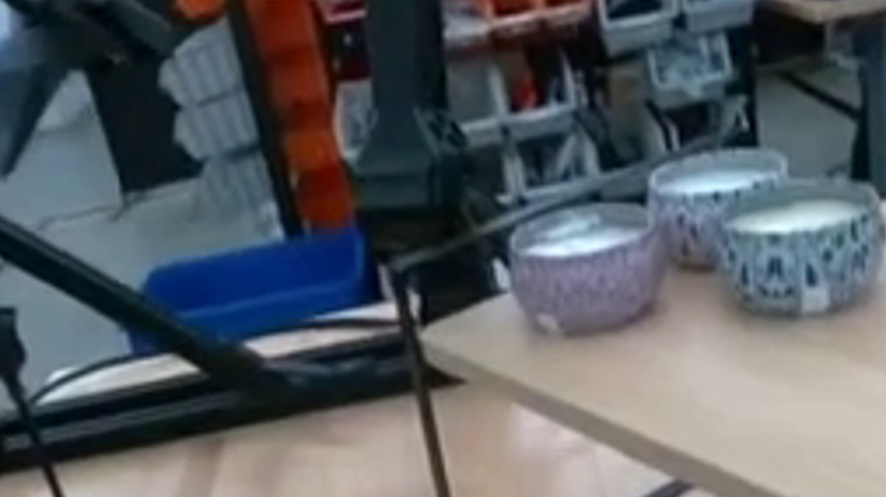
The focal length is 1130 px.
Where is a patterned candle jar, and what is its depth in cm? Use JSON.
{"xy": [583, 250], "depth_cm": 46.1}
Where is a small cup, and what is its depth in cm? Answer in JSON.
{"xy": [800, 239], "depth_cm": 40.9}
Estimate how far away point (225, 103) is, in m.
3.007
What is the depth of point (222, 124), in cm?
303.5
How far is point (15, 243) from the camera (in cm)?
75.4
